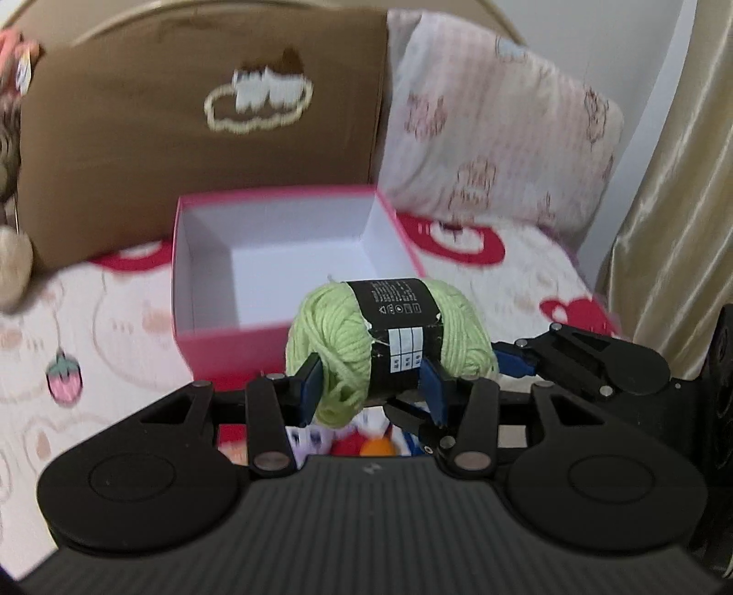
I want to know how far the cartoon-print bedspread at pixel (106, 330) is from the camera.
It's 357 millimetres away.

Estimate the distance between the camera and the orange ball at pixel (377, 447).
Roughly 344 millimetres.

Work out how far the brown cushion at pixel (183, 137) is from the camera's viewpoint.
Around 391 millimetres.

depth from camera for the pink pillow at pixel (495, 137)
The pink pillow at pixel (495, 137) sits about 570 millimetres away.

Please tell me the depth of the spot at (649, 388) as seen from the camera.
I'd say 129 millimetres.

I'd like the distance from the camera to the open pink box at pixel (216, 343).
The depth is 305 millimetres.

